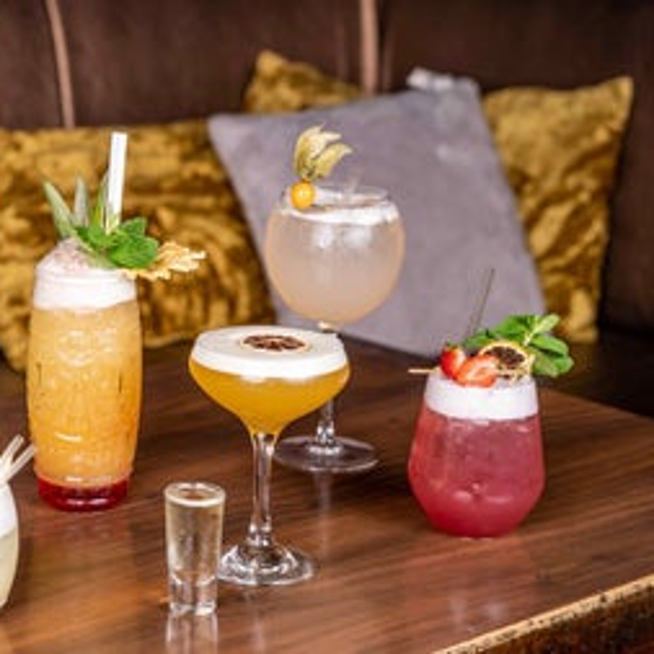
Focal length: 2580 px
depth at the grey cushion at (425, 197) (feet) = 9.6
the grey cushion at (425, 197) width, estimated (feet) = 1.4
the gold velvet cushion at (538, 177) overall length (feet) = 1.4
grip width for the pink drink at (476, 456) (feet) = 0.3
